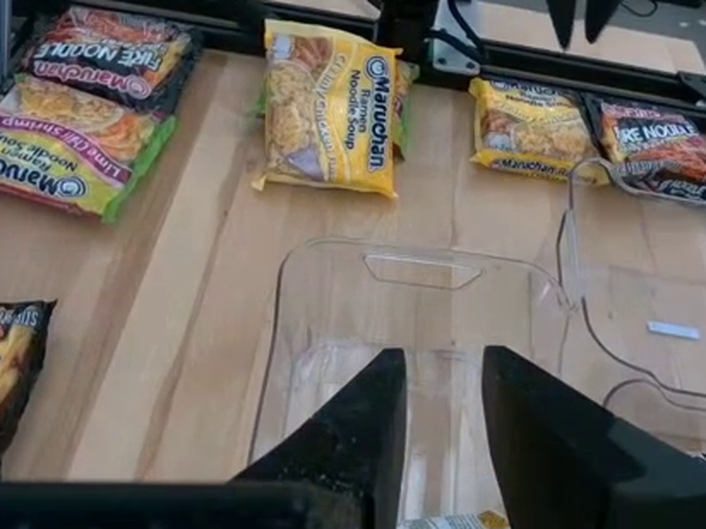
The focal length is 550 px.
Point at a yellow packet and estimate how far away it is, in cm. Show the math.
Location: (329, 71)
Opposite edges: (324, 185), (332, 30)
Size in the image = √((332 - 324)² + (185 - 30)²) = 155 px
Actual size ≈ 13.6 cm
Depth = focal length × actual size / size in the image = 550 × 13.6 / 155 = 48.3 cm
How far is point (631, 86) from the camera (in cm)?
62.4
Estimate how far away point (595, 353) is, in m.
0.428
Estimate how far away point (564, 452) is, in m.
0.067
